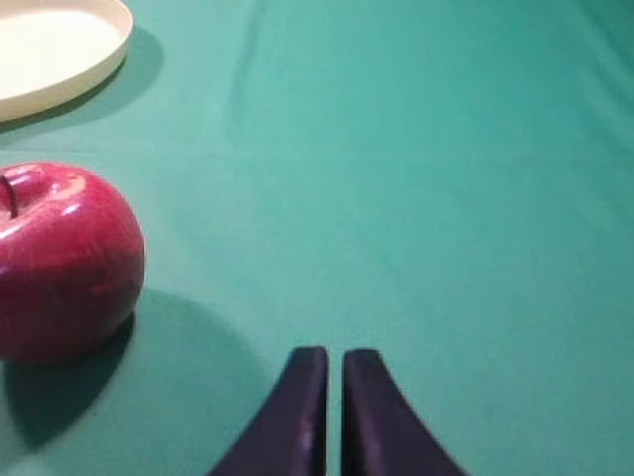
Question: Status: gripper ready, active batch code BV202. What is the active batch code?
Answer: The active batch code is BV202.

Question: Guess how far point (156,378) is from the lens.
Answer: I'd estimate 0.283 m.

Question: Let me know the depth of the apple at pixel (31,259).
Answer: It's roughly 0.246 m from the lens.

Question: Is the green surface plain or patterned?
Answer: Plain, with faint creases

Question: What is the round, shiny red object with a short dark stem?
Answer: An apple

Question: What's the camera's distance to point (444,146)?
Answer: I'd estimate 0.398 m.

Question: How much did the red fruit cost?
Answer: Can't tell from the photo

Question: Report the depth difference of point (540,14) with respect to point (396,151).
Answer: Roughly 0.131 m.

